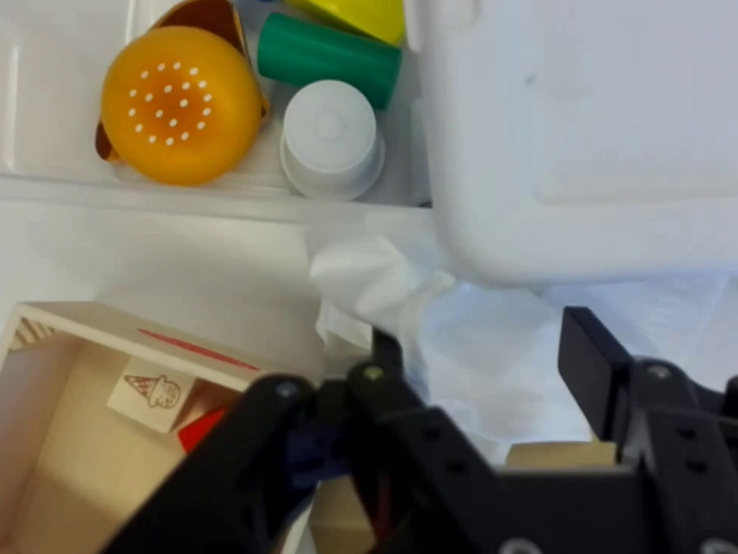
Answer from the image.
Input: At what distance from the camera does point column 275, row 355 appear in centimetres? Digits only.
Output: 27.9
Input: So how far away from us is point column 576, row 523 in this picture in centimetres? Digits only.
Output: 8.4
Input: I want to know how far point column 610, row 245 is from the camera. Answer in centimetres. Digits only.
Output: 14.8
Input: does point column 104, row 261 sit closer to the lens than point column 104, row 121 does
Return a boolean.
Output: False
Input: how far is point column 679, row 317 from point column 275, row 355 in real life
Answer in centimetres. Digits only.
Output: 20.2
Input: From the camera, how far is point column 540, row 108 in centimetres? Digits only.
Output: 15.0
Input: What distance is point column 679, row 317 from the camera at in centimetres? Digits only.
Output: 28.1
